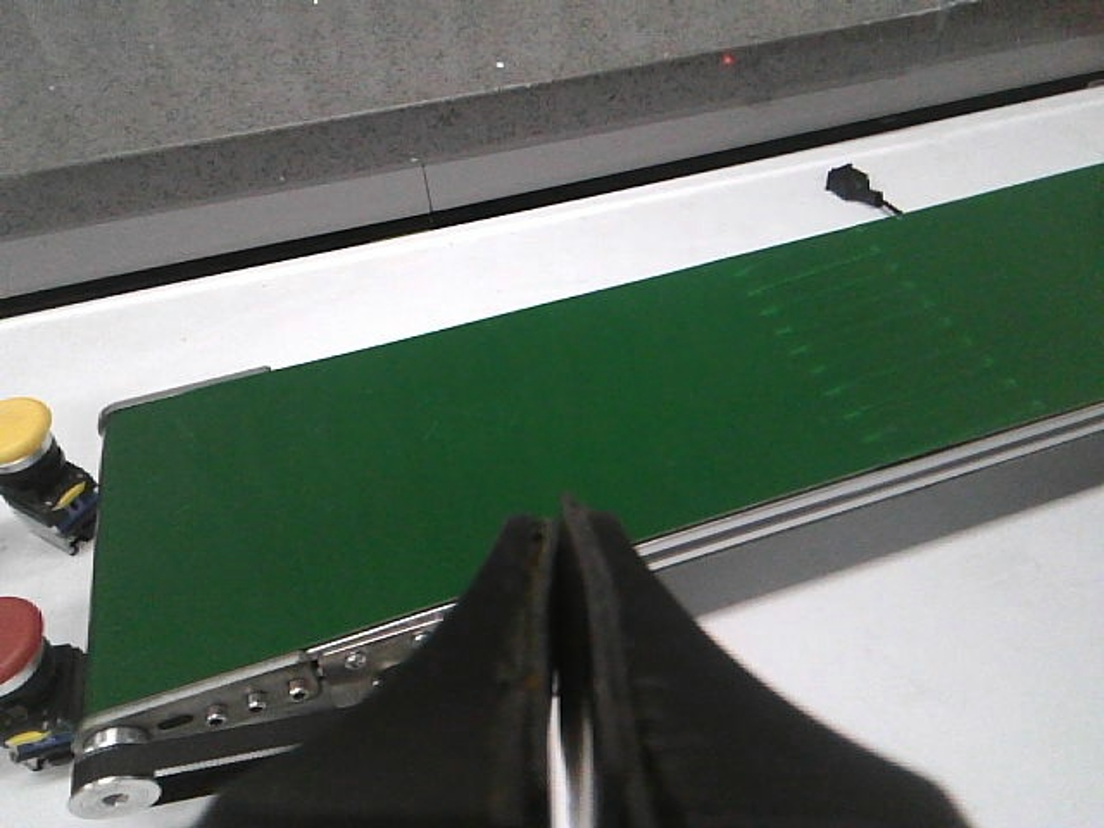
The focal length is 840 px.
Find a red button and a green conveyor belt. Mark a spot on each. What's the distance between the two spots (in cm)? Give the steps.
Red button: pixel (21, 620), depth: about 31.2 cm
Green conveyor belt: pixel (297, 508), depth: about 34.7 cm
Difference across the image: about 9.7 cm
Depth difference = 34.7 - 31.2 = 3.5 cm
Straight-line distance = sqrt(difference across the image^2 + depth difference^2) = sqrt(9.7^2 + 3.5^2) = 10.3 cm
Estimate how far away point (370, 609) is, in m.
0.313
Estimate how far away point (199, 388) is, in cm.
39.8
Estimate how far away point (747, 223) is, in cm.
57.5
